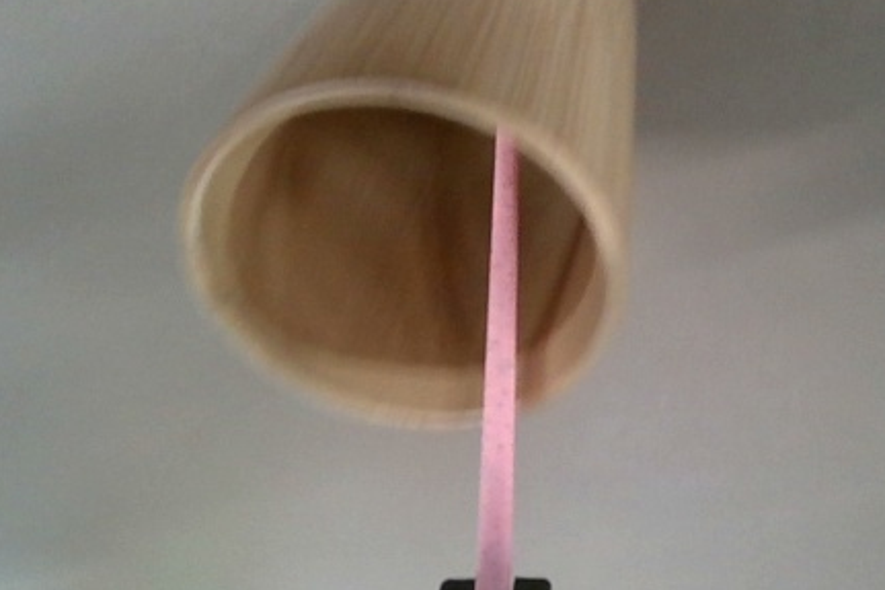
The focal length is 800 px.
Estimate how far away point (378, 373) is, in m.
0.184
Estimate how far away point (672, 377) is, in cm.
33.4
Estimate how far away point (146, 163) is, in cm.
28.3
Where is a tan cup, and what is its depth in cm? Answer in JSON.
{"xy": [485, 50], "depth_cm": 14.6}
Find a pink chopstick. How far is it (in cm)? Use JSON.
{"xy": [499, 375], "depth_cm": 16.3}
